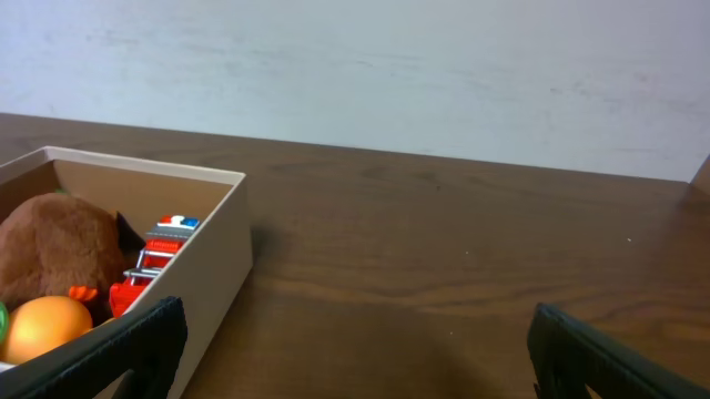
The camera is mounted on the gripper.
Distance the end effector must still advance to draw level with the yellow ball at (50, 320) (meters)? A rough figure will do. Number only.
0.09
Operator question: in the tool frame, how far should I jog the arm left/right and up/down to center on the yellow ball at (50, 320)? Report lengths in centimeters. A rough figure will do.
left 18, down 9
